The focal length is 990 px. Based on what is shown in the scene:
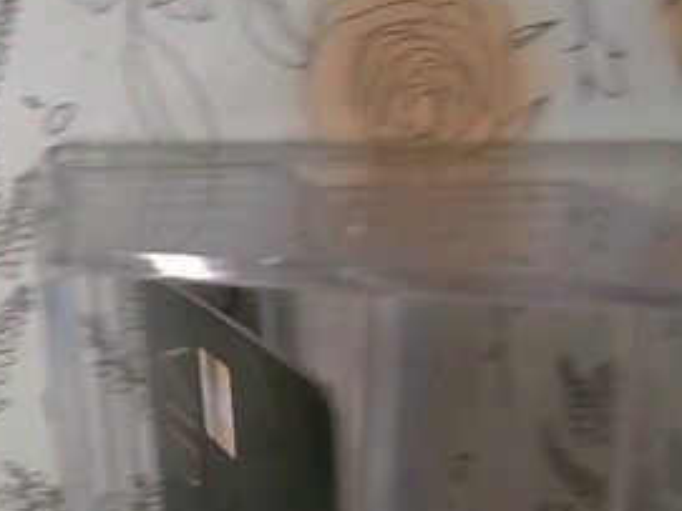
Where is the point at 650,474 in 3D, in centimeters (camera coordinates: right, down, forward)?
(4.3, 3.1, 13.8)

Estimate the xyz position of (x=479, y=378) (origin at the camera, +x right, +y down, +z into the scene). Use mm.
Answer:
(19, 17, 136)

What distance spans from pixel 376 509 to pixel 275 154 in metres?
0.05

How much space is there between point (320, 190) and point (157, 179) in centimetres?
2.2

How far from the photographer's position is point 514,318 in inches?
5.28

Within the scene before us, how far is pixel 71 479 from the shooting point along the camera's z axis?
0.475ft

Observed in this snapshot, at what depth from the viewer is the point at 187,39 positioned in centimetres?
12.7

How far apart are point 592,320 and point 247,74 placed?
0.06 m

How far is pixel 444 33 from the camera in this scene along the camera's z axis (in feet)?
0.41

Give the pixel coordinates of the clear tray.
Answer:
[650,205]

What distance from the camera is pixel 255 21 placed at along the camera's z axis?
0.13 meters

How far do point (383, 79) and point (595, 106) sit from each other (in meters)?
0.03

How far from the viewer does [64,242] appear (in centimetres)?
13.4

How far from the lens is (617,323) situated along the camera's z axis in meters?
0.13

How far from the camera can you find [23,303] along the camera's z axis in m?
0.14
